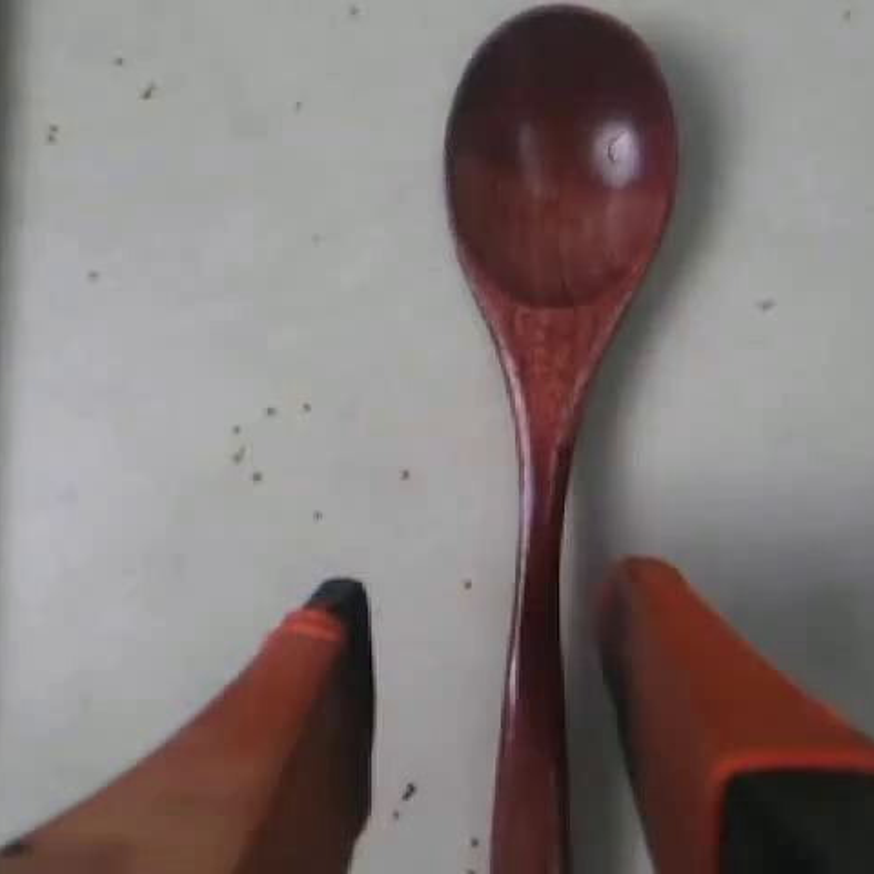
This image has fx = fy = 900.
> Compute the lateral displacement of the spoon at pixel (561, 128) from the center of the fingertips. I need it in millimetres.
right: 12
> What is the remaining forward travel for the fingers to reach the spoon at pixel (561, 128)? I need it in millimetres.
57
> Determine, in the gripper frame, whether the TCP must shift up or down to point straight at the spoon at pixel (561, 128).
up
